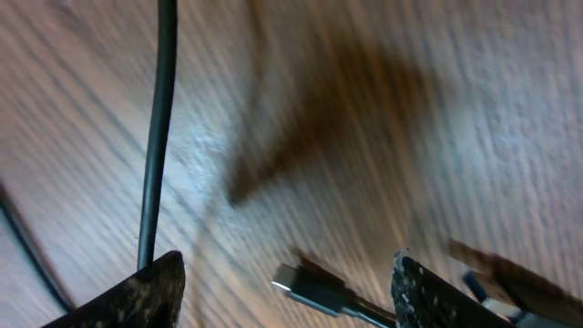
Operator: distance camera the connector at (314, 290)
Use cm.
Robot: 11.2 centimetres
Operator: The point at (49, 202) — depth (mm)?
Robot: 127 millimetres
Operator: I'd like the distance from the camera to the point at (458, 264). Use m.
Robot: 0.104 metres
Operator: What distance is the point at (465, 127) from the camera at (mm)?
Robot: 84 millimetres
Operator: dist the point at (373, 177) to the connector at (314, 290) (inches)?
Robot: 2.0 inches
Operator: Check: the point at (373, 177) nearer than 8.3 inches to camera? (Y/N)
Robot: Y
